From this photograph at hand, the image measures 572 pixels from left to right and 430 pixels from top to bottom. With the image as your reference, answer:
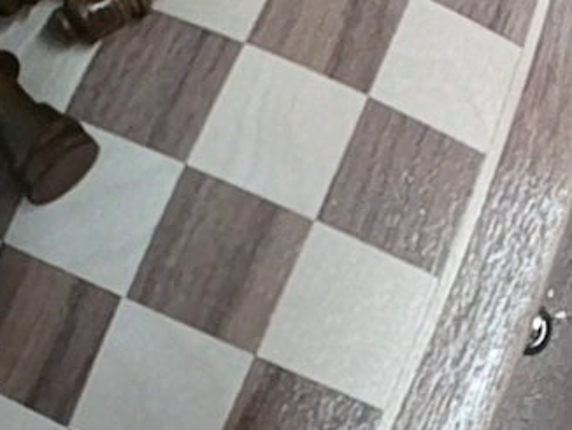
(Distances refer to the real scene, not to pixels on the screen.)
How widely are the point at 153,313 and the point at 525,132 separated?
93 millimetres

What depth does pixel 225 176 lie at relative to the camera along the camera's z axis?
0.123 m

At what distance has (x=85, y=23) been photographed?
0.115 m

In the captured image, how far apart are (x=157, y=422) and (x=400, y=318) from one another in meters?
0.056

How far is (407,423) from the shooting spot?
0.119 meters

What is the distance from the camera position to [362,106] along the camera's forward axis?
128mm

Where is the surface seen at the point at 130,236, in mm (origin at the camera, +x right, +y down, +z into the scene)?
(-32, 4, 120)

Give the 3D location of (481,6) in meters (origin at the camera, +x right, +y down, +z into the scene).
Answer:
(0.048, -0.052, 0.135)

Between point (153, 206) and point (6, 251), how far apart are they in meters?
0.034

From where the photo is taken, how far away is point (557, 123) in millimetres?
132

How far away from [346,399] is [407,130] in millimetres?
60

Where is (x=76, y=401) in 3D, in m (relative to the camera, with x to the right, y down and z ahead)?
(-0.044, 0.038, 0.113)

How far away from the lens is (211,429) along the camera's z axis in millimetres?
115

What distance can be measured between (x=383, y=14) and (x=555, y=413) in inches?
4.49

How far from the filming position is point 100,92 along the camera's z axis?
124 mm

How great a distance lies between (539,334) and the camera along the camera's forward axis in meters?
0.149

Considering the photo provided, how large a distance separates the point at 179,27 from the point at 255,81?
22mm

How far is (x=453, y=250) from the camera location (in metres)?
0.125
